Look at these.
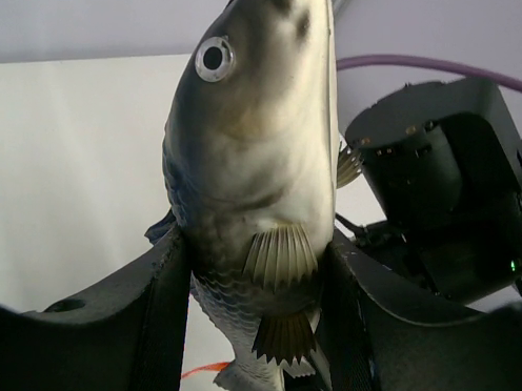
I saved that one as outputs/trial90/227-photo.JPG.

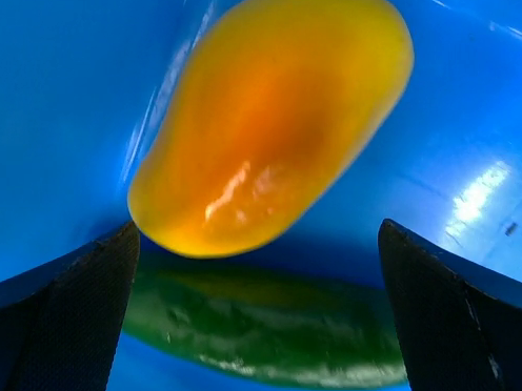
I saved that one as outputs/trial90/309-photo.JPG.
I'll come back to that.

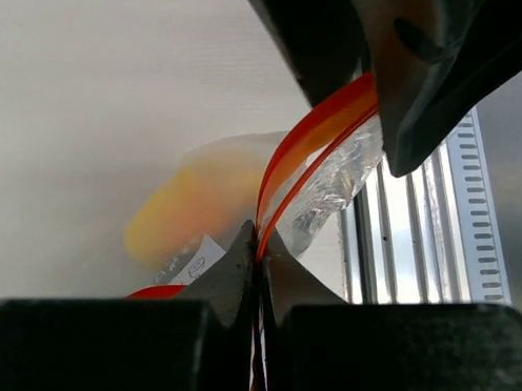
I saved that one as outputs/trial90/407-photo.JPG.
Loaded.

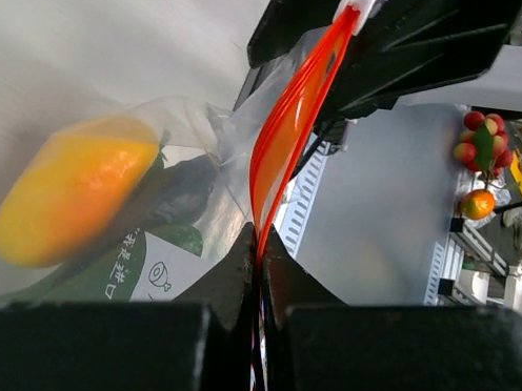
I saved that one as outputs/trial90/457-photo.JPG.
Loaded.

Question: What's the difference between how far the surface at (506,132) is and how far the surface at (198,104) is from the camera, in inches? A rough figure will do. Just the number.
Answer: 16

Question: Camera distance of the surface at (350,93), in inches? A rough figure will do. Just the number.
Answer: 6

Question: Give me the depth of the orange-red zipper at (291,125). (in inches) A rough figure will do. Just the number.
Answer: 5

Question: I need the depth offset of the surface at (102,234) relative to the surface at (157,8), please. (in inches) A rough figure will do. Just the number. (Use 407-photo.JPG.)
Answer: -2

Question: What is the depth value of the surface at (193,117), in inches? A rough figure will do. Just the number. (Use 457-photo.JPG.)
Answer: 16

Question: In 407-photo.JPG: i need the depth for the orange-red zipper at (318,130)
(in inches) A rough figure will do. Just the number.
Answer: 5

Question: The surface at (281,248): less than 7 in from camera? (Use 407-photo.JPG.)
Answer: yes

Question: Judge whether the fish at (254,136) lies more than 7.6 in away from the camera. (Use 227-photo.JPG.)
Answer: no

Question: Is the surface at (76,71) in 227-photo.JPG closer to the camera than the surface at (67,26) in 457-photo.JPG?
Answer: no

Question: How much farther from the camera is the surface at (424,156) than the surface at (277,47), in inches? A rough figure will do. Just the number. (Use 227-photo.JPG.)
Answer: 4

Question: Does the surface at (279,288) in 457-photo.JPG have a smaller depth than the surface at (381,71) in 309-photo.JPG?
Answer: yes

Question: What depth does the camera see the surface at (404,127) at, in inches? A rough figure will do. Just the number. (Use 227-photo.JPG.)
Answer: 7

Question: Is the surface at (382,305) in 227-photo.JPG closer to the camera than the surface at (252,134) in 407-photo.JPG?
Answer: yes

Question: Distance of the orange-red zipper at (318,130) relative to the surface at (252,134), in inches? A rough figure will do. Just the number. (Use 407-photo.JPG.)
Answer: 10

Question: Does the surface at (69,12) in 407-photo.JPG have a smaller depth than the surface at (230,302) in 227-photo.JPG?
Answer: no

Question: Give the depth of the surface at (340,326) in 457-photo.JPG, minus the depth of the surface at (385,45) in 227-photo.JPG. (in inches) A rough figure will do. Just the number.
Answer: -30

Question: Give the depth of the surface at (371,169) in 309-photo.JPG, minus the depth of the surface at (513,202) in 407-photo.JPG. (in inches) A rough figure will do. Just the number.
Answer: -9

